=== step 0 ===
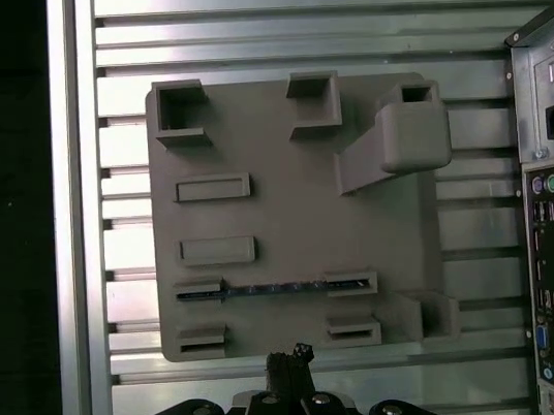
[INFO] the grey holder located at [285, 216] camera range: 311 mm.
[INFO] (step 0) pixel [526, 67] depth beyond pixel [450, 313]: 44 mm.
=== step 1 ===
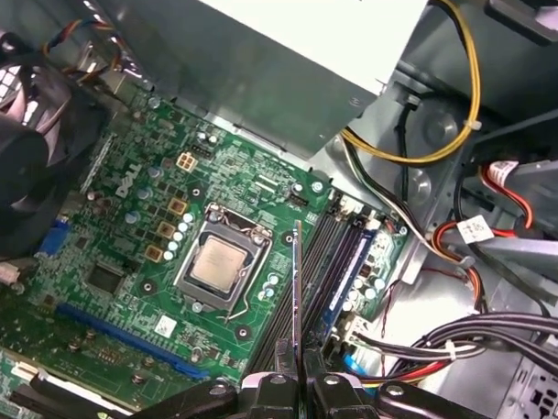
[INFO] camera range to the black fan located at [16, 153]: 151 mm.
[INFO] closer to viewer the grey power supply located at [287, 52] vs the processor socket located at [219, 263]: The grey power supply.
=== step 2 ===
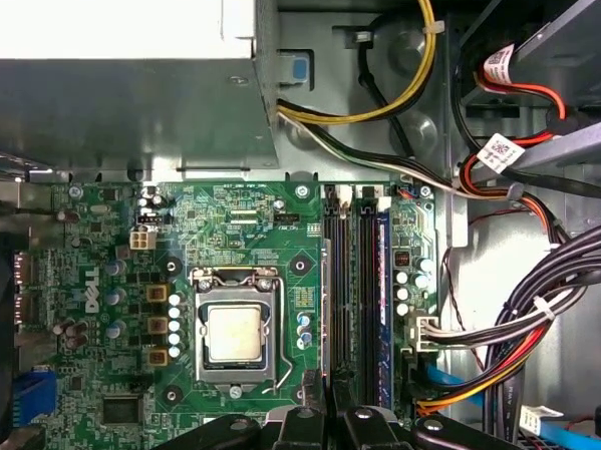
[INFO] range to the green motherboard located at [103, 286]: 231 mm.
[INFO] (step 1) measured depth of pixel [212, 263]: 255 mm.
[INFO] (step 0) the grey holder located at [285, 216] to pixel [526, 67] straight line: 220 mm.
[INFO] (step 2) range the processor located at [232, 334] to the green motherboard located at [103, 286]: 81 mm.
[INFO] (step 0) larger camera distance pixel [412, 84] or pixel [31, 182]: Pixel [31, 182].
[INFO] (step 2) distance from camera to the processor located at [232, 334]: 225 mm.
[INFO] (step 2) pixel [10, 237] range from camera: 179 mm.
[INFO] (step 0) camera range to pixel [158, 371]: 306 mm.
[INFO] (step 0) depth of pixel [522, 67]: 324 mm.
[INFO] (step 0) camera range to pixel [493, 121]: 331 mm.
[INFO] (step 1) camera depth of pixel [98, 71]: 210 mm.
